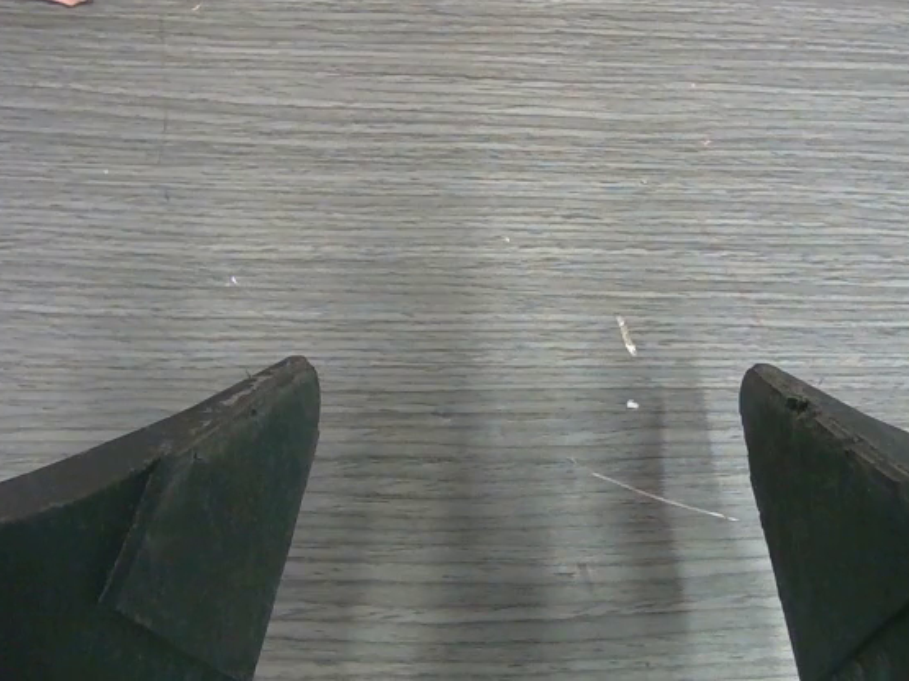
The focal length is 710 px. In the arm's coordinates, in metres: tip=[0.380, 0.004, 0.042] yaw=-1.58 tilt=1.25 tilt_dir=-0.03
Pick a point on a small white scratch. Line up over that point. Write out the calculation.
Small white scratch: pixel (595, 475)
Going straight down, the gripper lands at: (521, 406)
Error right in the image ≈ 0.018 m
Error up in the image ≈ -0.017 m
Image right, in the arm's axes = (cos(yaw), sin(yaw)) = (cos(-1.58), sin(-1.58)) = (-0.009, -1.000)
Image up, in the arm's axes = (-sin(yaw), cos(yaw)) = (1.000, -0.009)
Move = error right × image right + error up × image up = 0.018 × (-0.009, -1.000) + (-0.017) × (1.000, -0.009) = (-0.017, -0.018) m
New position = tip + move = (0.380, 0.004) + (-0.017, -0.018) = (0.363, -0.014) m
Length of the move = √((-0.017)² + (-0.018)²) = 0.025 m
Lined up before moving (within 0.02 m)? 0.025 ≥ 0.02, so no
